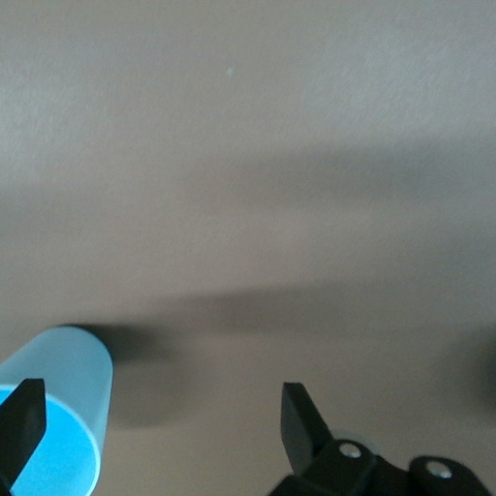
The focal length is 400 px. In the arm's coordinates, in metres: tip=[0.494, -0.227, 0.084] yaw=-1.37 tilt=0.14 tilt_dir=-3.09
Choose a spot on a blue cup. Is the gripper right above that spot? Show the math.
Blue cup: pixel (65, 357)
Going straight down, the gripper lands at: (175, 318)
Offset right in the picture ≈ -0.057 m
Offset up in the picture ≈ -0.004 m
Picture right, in the arm's axes = (cos(yaw), sin(yaw)) = (cos(-1.37), sin(-1.37)) = (0.199, -0.980)
Picture up, in the arm's axes = (-sin(yaw), cos(yaw)) = (0.980, 0.199)
Move = offset right · picture right + offset up · picture up = -0.057 · (0.199, -0.980) + (-0.004) · (0.980, 0.199) = (-0.015, 0.055) m
New position = tip + move = (0.494, -0.227) + (-0.015, 0.055) = (0.479, -0.172) m
Distance to move = √((-0.015)² + 0.055²) = 0.057 m
Lined up (within 0.02 m)? 0.057 ≥ 0.02, so no
